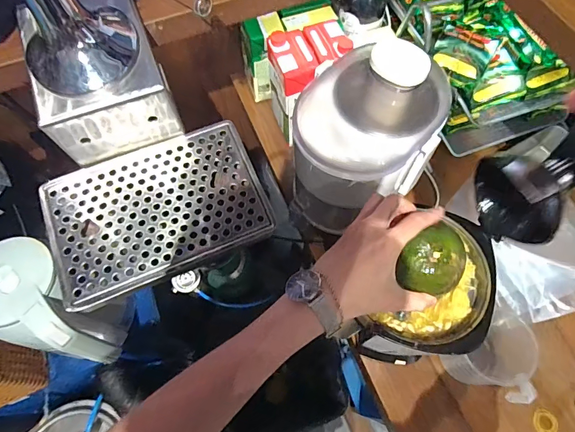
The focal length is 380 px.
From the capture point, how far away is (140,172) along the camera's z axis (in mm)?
451

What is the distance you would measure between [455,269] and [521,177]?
10.6cm

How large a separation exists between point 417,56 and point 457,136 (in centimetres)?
28.1

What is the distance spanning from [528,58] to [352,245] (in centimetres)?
44.3

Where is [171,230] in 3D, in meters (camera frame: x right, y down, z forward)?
(-0.130, 0.015, 0.431)

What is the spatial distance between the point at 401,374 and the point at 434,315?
0.198 metres

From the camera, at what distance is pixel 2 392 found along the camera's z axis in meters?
0.661

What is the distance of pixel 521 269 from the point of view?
0.632 metres

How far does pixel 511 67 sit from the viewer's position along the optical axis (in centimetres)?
55.6

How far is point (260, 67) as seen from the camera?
704 millimetres

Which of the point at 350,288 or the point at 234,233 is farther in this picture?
the point at 234,233

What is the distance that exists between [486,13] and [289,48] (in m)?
0.322

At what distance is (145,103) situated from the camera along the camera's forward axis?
1.306 ft

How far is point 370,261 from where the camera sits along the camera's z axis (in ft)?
1.083

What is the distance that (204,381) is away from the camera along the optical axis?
30.6cm

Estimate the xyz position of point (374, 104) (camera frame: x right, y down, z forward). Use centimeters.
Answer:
(12.5, -16.1, 53.9)

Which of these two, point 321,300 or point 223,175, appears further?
point 223,175

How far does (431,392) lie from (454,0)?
23.29 inches

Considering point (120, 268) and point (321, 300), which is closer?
point (321, 300)

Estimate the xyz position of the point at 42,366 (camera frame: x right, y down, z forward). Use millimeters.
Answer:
(-471, 288, 756)

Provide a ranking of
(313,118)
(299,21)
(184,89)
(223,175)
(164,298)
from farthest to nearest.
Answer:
(164,298), (184,89), (299,21), (313,118), (223,175)

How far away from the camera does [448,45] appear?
536mm

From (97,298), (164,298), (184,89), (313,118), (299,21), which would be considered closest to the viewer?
(97,298)
